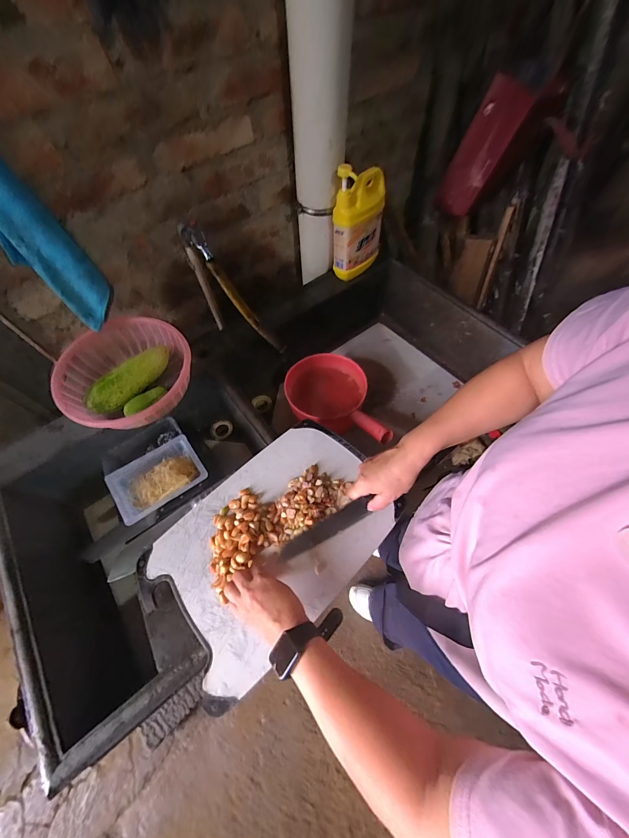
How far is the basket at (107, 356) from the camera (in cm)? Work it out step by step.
Edge pixels: (51, 372), (191, 372)
Physical size ≈ 30.5 cm
Apparent size = 191 - 51 = 140 px
Focal length ≈ 300 px
Depth = focal length * physical size / apparent size = 300 * 30.5 / 140 = 65.4 cm
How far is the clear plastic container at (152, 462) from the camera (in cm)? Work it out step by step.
Edge pixels: (114, 502), (198, 456)
Physical size ≈ 19.0 cm
Apparent size = sqrt((198 - 114)^2 + (502 - 456)^2) = 96 px
Depth = focal length * physical size / apparent size = 300 * 19.0 / 96 = 59.4 cm
